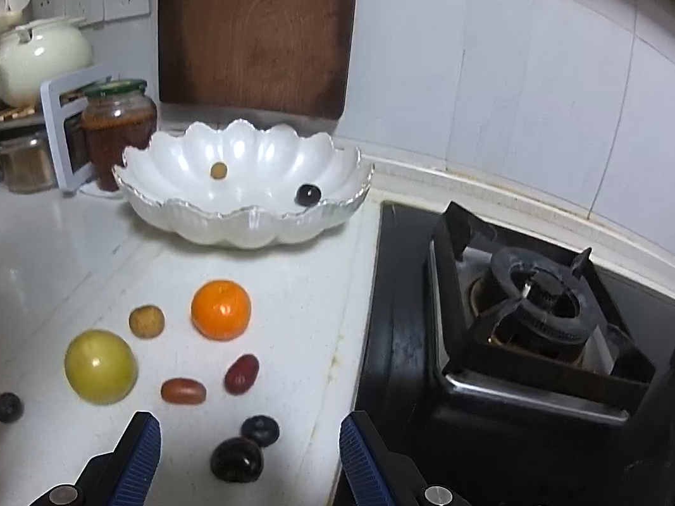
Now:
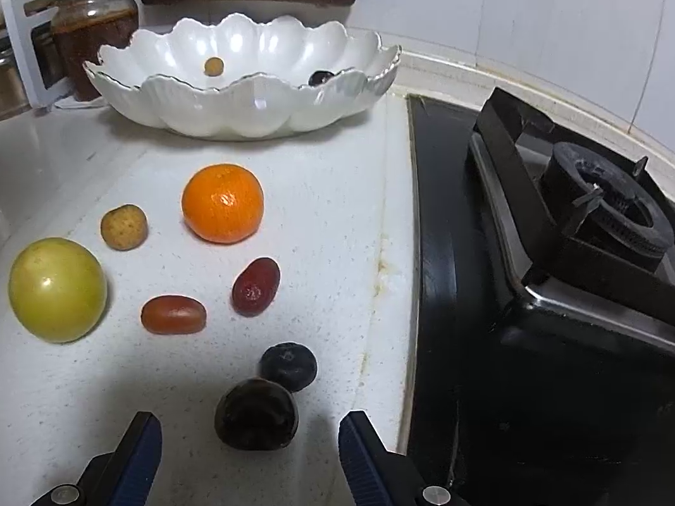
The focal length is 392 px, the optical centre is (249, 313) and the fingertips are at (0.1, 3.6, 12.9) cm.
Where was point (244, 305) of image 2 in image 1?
[233, 387]
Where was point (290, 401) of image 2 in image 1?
[259, 454]
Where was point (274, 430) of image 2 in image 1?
[249, 472]
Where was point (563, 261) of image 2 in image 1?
[473, 358]
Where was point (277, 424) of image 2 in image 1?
[251, 469]
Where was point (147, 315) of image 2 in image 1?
[164, 391]
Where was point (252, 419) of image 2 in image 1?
[234, 464]
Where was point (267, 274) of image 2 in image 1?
[250, 366]
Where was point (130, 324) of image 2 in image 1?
[151, 395]
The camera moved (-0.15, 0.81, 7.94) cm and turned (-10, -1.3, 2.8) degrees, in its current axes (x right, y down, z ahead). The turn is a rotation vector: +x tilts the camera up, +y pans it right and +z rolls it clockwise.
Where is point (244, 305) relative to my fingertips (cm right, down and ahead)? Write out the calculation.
In image 1: (233, 387)
Lens distortion: too large to triangulate
Estimated depth ≈ 17.8 cm
Right of the camera = (x - centre x) × depth / focal length = (244 - 249) × 17.8 / 392 = -0.2 cm
Down from the camera = (y - centre y) × depth / focal length = (305 - 313) × 17.8 / 392 = -0.4 cm
From the fingertips = (right, down, depth) - fingertips = (-0.2, -0.4, 17.8) - (0.1, 3.6, 12.9) = (-0.3, -4.0, 4.9) cm
Between the fingers? no
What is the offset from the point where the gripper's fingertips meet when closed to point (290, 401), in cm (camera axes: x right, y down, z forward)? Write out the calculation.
In image 1: (259, 454)
Lens distortion: too large to triangulate
Estimated depth ≈ 13.4 cm
Right of the camera = (x - centre x) × depth / focal length = (290 - 249) × 13.4 / 392 = 1.4 cm
Down from the camera = (y - centre y) × depth / focal length = (401 - 313) × 13.4 / 392 = 3.0 cm
From the fingertips = (right, down, depth) - fingertips = (1.4, 3.0, 13.4) - (0.1, 3.6, 12.9) = (1.3, -0.6, 0.5) cm
Between the fingers? maybe
